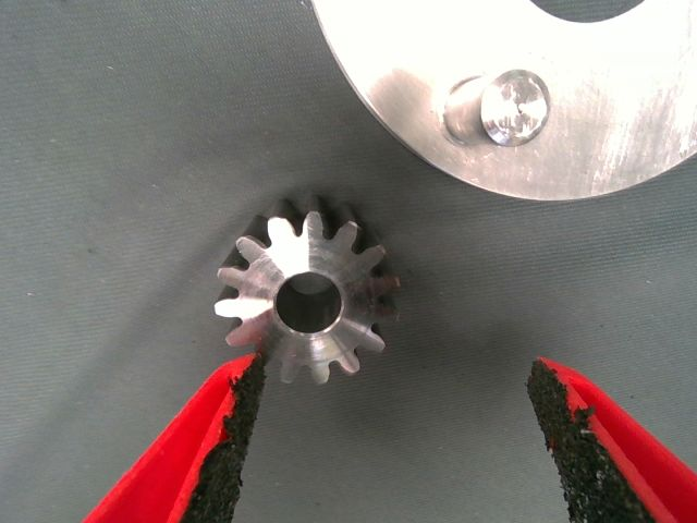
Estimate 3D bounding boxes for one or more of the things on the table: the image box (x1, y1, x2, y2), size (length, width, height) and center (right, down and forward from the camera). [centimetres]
silver metal gear: [215, 210, 399, 384], [4.1, 4.0, 1.6], [-1.1, 0.8, 10.7] cm

